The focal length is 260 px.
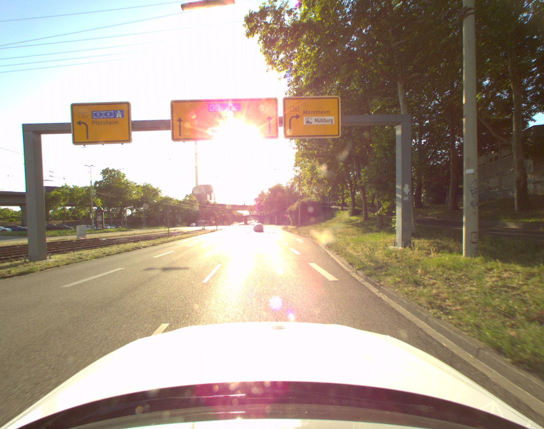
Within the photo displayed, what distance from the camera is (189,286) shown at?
20.7 feet

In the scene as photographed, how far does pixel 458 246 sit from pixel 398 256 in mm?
2059

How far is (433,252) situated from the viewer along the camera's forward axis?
9.30 m

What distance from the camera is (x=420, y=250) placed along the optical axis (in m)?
9.67

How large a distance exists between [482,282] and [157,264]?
9694 millimetres

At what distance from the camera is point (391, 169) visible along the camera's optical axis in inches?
559

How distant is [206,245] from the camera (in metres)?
18.1

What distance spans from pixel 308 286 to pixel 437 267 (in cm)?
346

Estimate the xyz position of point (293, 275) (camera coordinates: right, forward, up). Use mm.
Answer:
(586, 7416, -1732)

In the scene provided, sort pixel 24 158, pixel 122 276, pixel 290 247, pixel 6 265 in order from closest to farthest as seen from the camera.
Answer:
pixel 122 276
pixel 6 265
pixel 24 158
pixel 290 247

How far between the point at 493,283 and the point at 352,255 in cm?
450

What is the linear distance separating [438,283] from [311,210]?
55.1 metres

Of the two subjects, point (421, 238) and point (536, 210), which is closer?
point (421, 238)

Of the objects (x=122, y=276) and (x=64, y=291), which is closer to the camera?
(x=64, y=291)

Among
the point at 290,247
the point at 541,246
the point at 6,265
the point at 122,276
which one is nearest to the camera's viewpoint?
the point at 122,276

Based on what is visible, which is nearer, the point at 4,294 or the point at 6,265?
the point at 4,294

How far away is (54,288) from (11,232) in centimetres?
5521

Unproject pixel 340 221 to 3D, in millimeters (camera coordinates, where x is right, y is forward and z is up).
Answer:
(10244, 39908, -1113)

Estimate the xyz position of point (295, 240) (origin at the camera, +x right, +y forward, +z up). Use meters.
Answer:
(1.94, 22.54, -2.26)

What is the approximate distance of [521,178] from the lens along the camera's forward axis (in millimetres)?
17728

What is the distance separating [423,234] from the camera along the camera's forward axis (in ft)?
46.8

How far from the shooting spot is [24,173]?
35.0ft

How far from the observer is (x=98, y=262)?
37.5 ft
